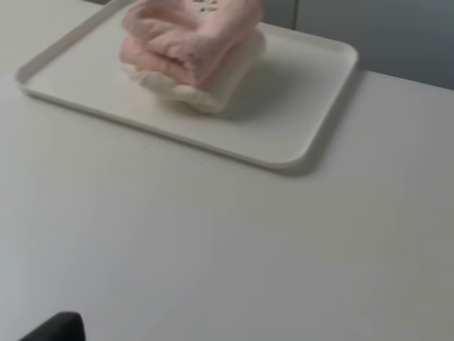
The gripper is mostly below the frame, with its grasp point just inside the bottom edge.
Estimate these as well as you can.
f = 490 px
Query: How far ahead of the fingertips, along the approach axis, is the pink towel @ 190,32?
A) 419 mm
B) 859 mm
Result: A
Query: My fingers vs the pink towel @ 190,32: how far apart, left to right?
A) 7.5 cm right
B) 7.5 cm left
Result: B
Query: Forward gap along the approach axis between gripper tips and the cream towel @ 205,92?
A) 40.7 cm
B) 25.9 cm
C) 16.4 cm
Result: A
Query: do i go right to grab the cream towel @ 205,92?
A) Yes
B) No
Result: B
